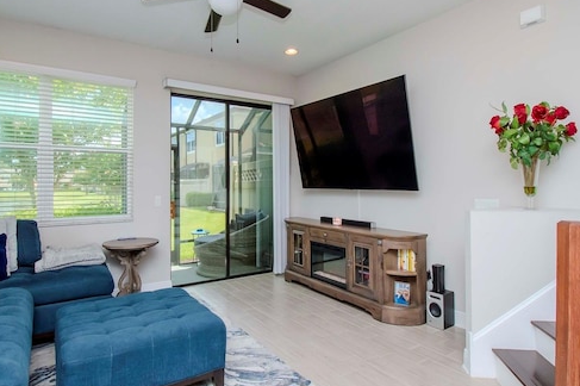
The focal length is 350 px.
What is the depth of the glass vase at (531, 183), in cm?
251.0
